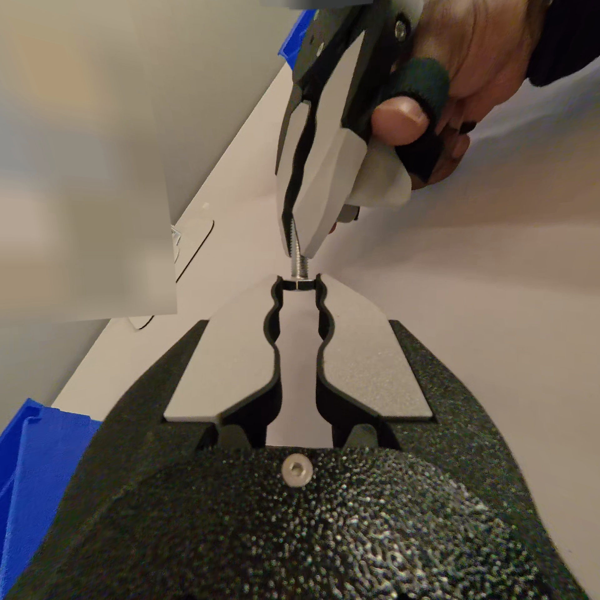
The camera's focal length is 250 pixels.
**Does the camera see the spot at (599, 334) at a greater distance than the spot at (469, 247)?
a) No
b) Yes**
a)

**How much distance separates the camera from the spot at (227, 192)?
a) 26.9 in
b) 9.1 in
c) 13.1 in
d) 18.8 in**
d)

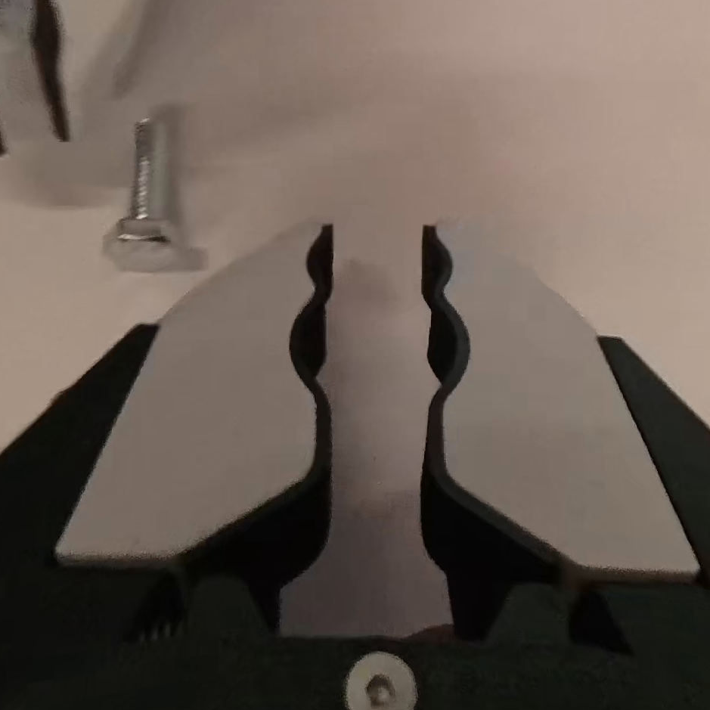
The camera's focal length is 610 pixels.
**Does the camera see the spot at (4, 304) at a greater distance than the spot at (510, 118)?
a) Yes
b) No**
b)

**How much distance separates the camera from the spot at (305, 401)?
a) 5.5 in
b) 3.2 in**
b)

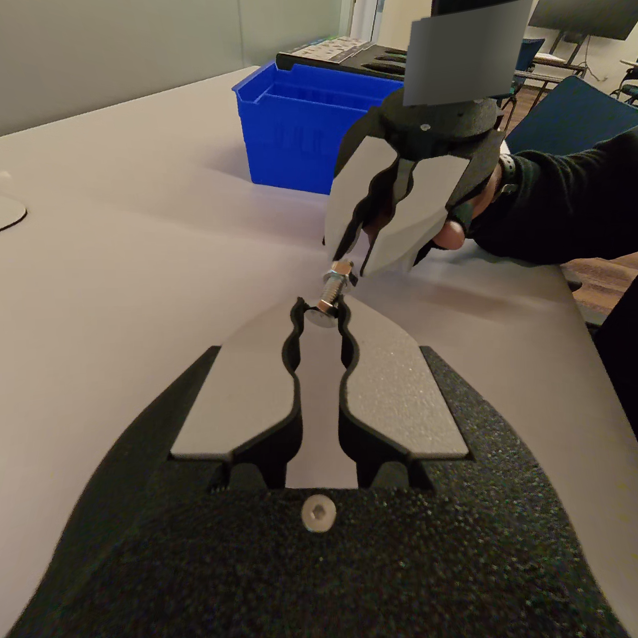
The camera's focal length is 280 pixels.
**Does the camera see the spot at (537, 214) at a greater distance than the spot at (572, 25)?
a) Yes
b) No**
b)

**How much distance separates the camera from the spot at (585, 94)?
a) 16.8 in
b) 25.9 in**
b)

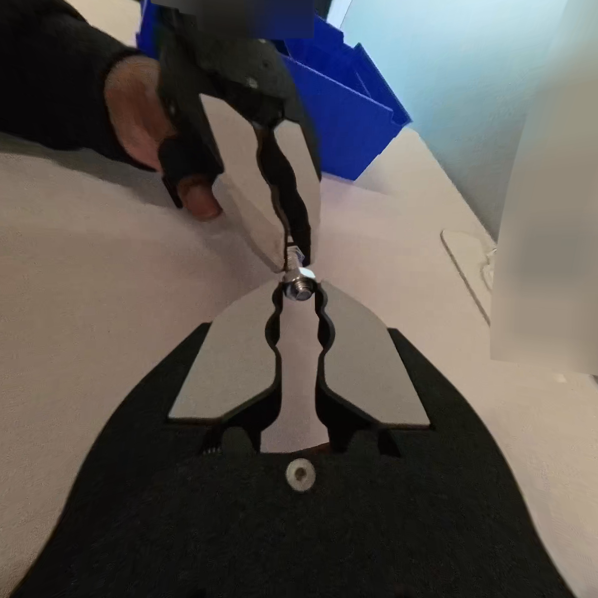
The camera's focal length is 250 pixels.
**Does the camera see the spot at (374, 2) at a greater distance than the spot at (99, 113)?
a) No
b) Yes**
b)

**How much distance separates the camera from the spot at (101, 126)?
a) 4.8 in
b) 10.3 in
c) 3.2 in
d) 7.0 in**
d)

